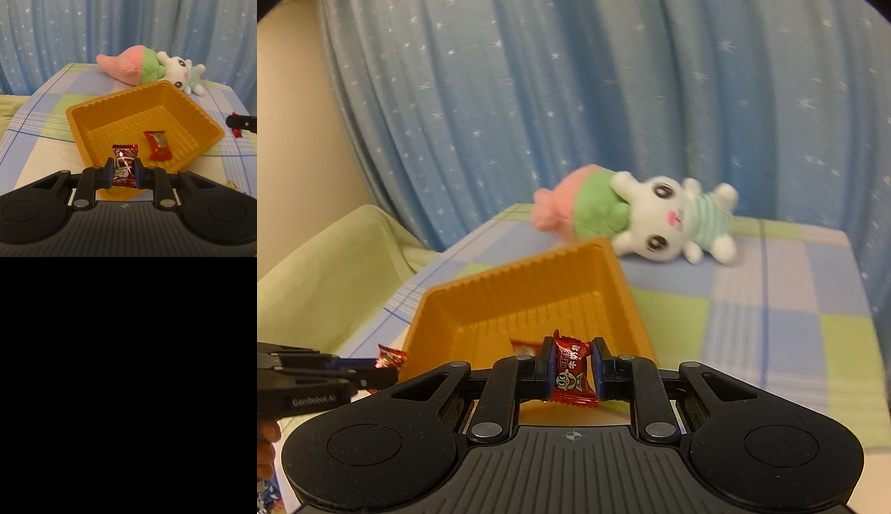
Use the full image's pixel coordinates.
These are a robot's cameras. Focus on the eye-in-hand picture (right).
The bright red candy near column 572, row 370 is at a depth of 13.0 cm.
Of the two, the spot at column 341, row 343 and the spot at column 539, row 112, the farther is the spot at column 341, row 343.
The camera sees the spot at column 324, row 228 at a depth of 111.9 cm.
